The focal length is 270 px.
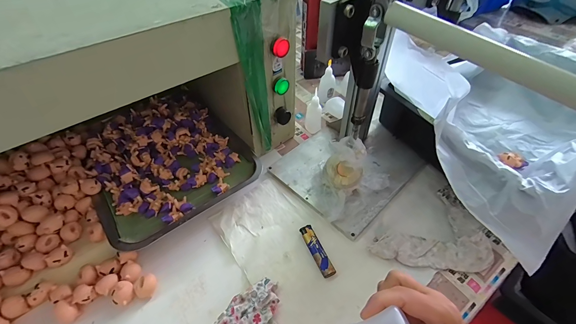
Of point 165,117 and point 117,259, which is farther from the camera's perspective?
point 165,117

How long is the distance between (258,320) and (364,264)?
168 millimetres

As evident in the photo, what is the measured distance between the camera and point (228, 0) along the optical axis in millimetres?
347

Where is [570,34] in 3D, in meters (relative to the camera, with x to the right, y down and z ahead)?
(0.877, -0.397, 0.847)

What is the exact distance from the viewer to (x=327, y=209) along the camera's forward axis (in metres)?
0.447

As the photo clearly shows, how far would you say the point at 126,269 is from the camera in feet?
1.253

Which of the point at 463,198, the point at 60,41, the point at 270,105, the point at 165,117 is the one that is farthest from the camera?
the point at 165,117

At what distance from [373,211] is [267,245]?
183mm

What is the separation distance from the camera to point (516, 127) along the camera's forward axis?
0.539m

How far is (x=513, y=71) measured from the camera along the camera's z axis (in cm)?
21.4

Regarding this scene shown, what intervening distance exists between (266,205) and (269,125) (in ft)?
0.477

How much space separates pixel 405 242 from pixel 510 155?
0.267m

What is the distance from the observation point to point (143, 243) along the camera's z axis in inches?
15.43

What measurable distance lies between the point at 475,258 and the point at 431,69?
0.288 m

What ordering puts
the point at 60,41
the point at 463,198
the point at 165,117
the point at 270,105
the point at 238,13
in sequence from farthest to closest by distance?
the point at 165,117 → the point at 270,105 → the point at 463,198 → the point at 238,13 → the point at 60,41

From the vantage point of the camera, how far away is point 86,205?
45.3 cm

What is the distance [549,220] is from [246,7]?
1.569ft

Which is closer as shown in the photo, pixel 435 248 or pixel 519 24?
pixel 435 248

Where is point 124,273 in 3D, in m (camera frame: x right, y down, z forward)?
(-0.227, 0.155, 0.379)

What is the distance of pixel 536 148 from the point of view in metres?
0.517

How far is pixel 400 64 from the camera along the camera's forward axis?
17.75 inches

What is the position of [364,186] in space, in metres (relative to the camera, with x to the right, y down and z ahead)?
(0.132, 0.042, 0.471)

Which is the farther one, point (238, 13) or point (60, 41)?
point (238, 13)
